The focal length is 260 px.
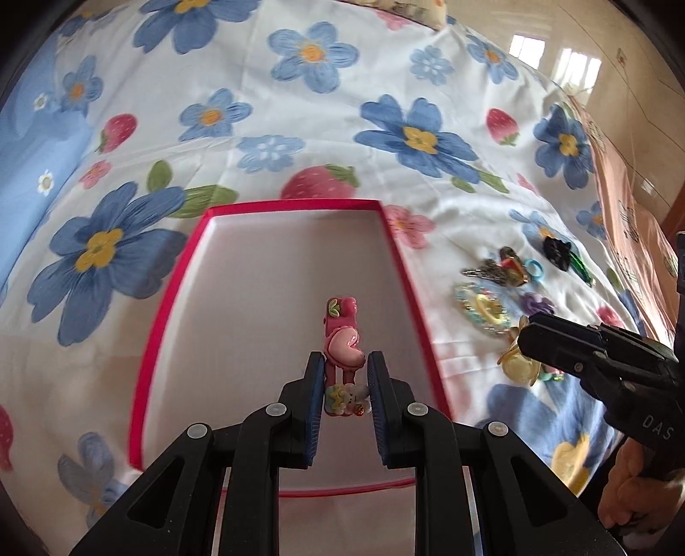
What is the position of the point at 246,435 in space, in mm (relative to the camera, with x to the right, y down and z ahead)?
(-30, 43, 67)

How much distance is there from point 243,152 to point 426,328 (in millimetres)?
395

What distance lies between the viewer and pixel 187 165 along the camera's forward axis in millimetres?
341

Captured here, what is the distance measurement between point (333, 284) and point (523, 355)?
176mm

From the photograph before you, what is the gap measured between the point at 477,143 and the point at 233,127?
56.1cm

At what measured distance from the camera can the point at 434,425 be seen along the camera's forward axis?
7.2cm

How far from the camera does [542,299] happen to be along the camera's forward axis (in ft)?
0.856

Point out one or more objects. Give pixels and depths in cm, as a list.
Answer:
- pink hair clip [343, 342]: 12.1 cm
- red tray [274, 210]: 30.0 cm

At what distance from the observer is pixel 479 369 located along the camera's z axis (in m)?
0.202

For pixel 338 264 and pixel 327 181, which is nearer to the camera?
pixel 338 264

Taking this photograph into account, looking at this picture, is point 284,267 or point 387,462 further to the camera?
point 284,267

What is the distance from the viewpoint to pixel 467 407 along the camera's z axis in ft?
0.584

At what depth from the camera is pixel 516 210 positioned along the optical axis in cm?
41.9

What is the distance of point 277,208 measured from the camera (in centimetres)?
30.0

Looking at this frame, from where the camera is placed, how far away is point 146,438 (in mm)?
128

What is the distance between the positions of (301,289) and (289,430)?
6.94 inches

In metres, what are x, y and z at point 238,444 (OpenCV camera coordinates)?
(-0.031, 0.044, 0.063)

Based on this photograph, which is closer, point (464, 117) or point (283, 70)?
point (283, 70)
